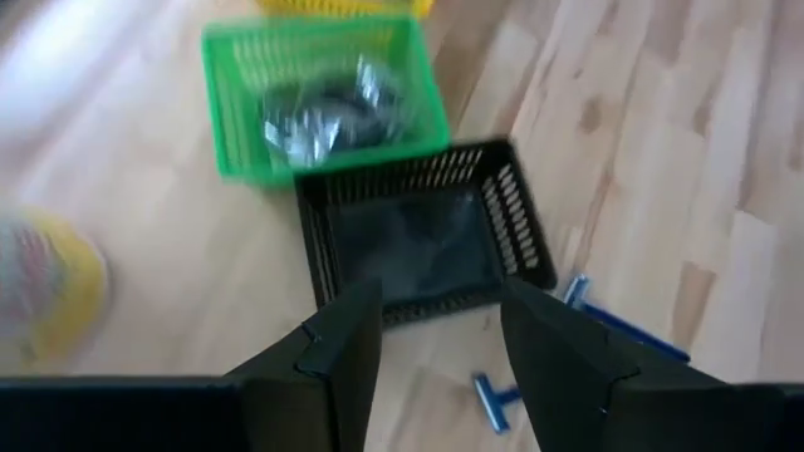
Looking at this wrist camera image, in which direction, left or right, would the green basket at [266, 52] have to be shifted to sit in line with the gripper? right
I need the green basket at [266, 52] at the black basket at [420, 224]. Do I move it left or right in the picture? right
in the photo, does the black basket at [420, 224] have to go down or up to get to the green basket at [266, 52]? up
